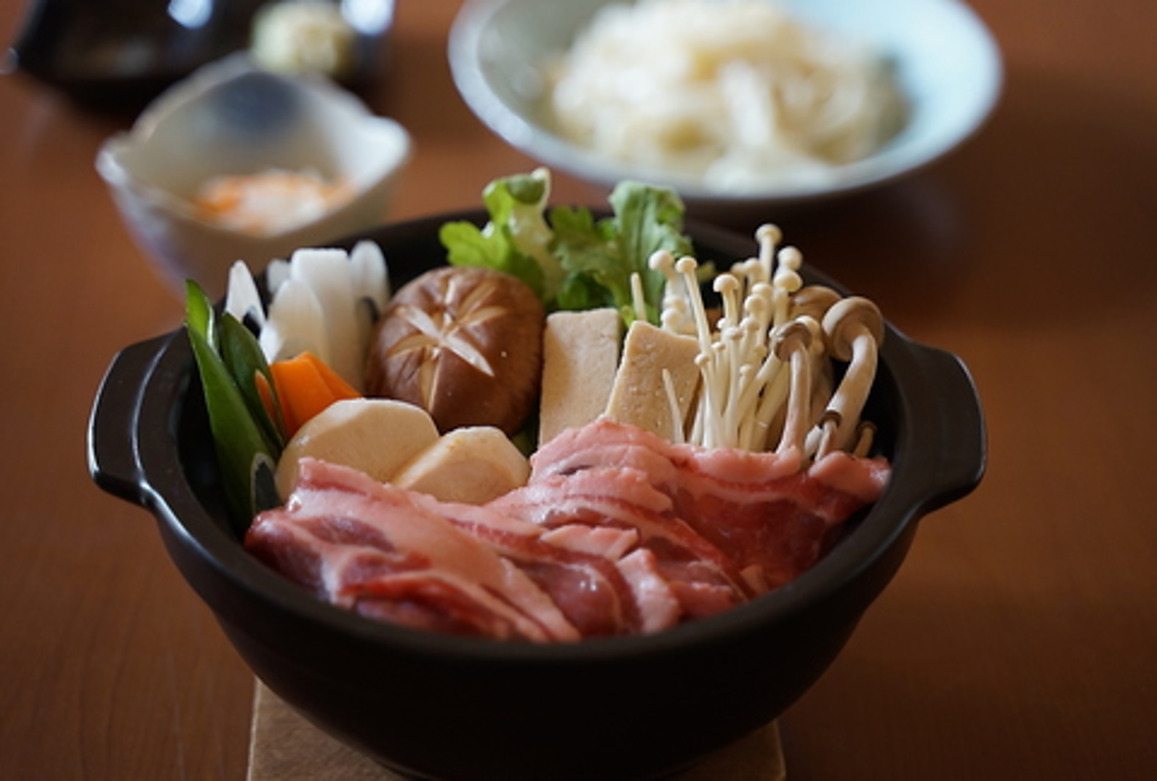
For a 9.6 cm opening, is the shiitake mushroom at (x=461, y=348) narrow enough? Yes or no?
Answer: Yes.
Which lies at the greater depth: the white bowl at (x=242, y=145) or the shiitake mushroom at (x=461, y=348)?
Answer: white bowl
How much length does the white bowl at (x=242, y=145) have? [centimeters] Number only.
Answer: 12.5
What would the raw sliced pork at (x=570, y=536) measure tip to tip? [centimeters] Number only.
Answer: 15.8
